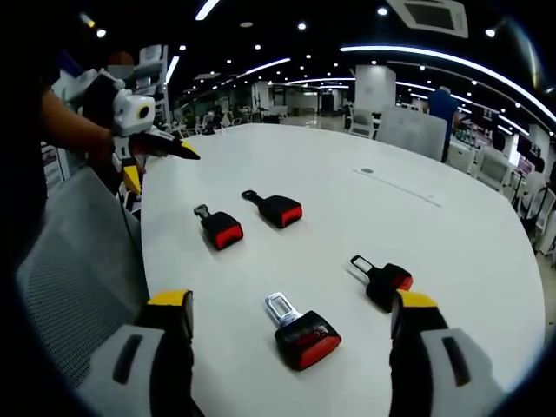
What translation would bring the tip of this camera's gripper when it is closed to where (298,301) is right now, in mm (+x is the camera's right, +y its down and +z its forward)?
(12, 37, 63)

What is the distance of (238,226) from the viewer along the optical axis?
0.26m

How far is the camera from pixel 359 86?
416.5 centimetres

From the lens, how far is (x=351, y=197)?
0.38 meters

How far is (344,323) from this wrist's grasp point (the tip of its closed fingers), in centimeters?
8.7

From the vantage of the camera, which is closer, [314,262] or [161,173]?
[314,262]

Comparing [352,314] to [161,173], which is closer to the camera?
[352,314]

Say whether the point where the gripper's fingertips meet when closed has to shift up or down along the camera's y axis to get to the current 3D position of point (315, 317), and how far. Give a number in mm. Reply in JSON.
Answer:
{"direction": "down", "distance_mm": 34}

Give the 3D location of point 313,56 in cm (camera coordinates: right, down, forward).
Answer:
(89.2, -478.2, 404.3)

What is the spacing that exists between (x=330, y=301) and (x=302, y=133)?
3.490ft

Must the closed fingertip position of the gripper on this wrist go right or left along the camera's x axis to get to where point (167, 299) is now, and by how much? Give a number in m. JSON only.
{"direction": "left", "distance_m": 0.071}

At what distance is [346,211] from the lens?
0.34 m

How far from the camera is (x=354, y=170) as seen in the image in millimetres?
518

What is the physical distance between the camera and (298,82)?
5.26 metres

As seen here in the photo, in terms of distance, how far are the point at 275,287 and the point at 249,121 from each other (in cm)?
557.5

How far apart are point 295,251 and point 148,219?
12.97 inches

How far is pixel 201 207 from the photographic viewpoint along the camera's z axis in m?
0.35

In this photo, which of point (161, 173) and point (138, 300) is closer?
point (138, 300)

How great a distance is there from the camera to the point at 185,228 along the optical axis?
11.91 inches

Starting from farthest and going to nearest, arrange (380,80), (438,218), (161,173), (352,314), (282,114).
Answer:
(282,114)
(380,80)
(161,173)
(438,218)
(352,314)

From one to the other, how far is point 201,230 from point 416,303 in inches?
12.25

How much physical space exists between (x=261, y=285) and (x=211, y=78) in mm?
7035

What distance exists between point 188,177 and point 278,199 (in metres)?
0.36

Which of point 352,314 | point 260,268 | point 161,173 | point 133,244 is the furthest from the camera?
point 161,173

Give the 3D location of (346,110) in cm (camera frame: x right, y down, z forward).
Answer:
(189.6, -312.2, 474.5)

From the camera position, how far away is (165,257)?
24.0 centimetres

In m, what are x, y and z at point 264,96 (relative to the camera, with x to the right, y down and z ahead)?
(-0.681, -4.070, 5.476)
